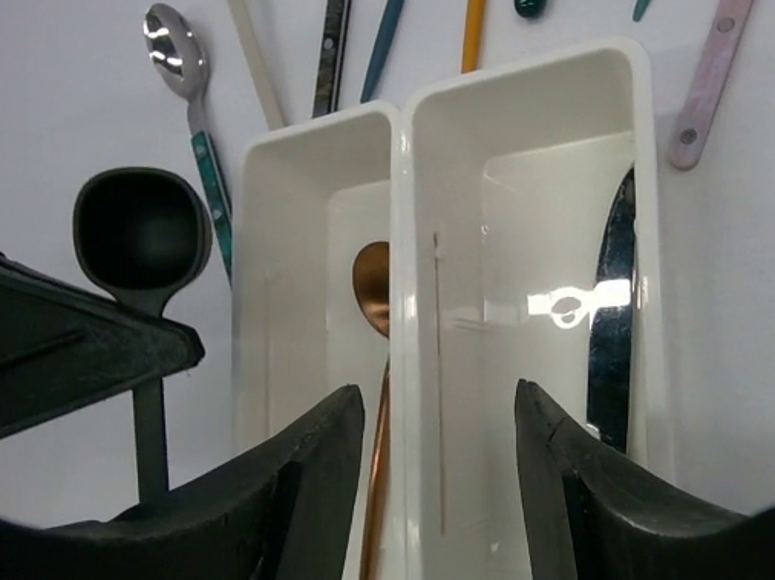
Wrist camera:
Q1. Which would a lidar pulse from the camera bounce back from later: the teal handle @ (209, 184) or the black spoon @ (141, 227)?
A1. the teal handle

Q2. Reading this image like a line of Arabic text, which would you reach first, the black spoon @ (141, 227) or the brownish handle @ (372, 540)?
A2. the brownish handle

Q3. If this photo were rotated 180 degrees, which side of the teal handle @ (209, 184) would the copper spoon @ (369, 276) be on: right or left?
A3. left

Q4. Which has fewer pixel columns between it and the image's right edge: the brownish handle @ (372, 540) or the black spoon @ (141, 227)?
A4. the brownish handle

Q5. If the picture loses rows of pixels from its top, does the teal handle @ (209, 184) outlast the brownish handle @ (372, 540)?
A5. no

Q6. Working right-to-left across the frame, which of the teal handle @ (209, 184) and the copper spoon @ (369, 276) gets handled last, the teal handle @ (209, 184) or the copper spoon @ (369, 276)?
A6. the teal handle

